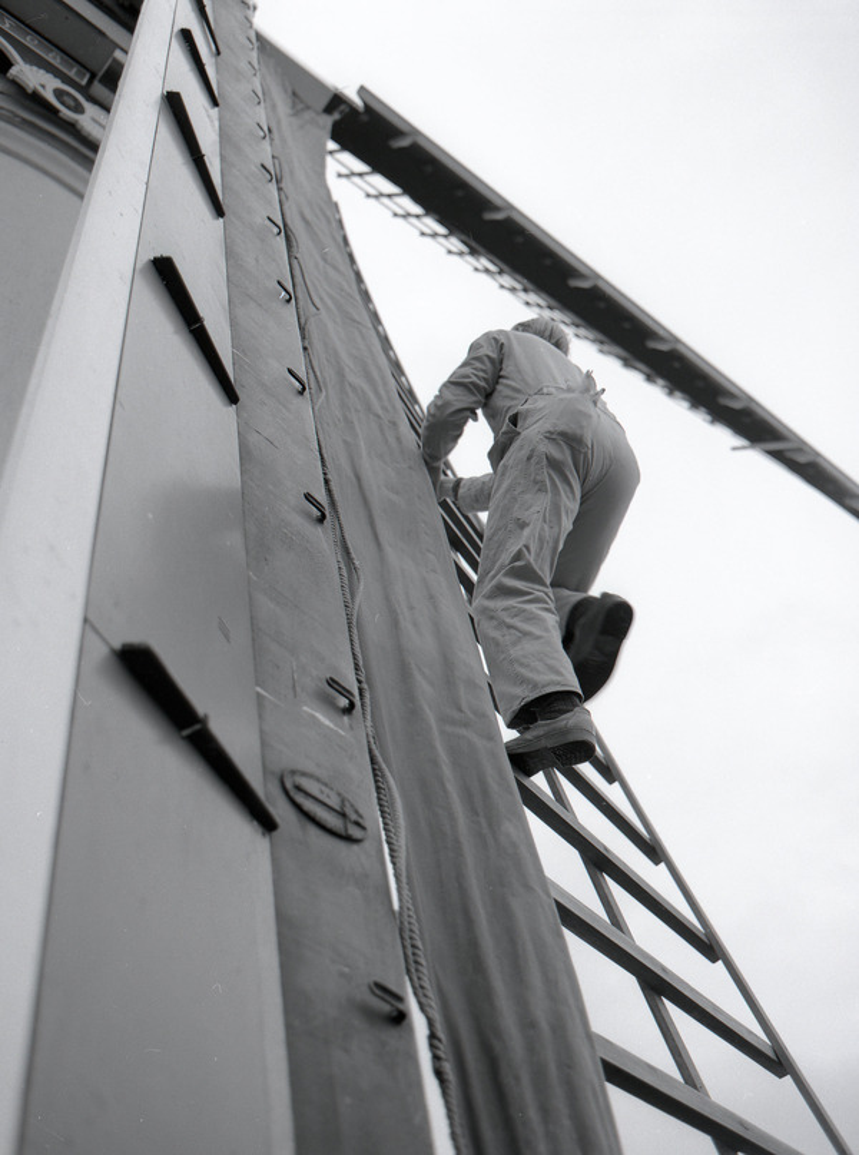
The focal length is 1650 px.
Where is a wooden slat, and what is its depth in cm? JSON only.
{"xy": [660, 979], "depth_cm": 413.1}
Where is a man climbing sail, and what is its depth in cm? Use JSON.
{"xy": [539, 531], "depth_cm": 412.9}
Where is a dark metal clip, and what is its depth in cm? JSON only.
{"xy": [192, 726], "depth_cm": 243.7}
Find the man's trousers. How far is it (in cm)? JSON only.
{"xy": [546, 537], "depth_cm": 413.3}
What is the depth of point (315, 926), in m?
2.481
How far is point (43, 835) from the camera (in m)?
2.237
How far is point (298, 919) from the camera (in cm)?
247.0
